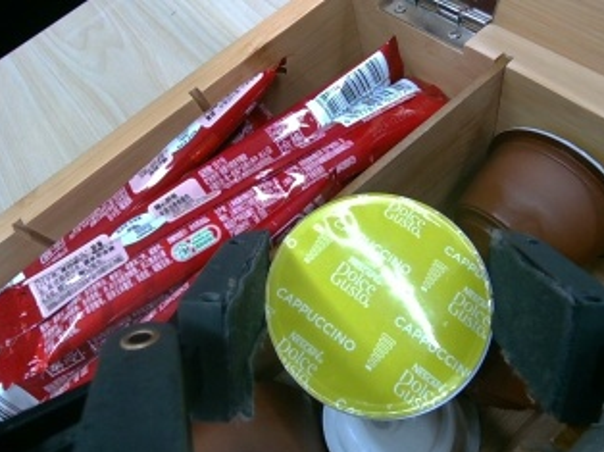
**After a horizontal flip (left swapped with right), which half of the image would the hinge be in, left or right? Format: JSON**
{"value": "left"}

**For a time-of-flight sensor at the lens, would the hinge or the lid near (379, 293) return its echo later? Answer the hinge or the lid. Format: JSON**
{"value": "the hinge"}

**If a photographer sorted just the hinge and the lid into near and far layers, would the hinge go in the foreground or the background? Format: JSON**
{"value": "the background"}

